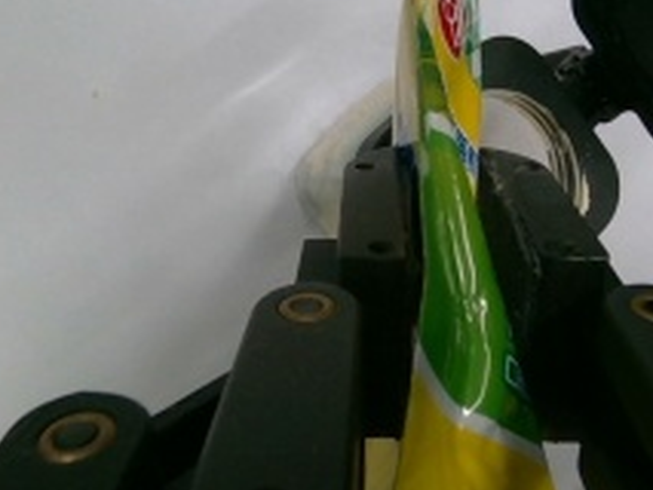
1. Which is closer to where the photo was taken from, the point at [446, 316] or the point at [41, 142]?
The point at [446, 316].
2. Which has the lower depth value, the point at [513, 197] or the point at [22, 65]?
The point at [513, 197].
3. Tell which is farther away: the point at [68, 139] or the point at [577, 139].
The point at [68, 139].
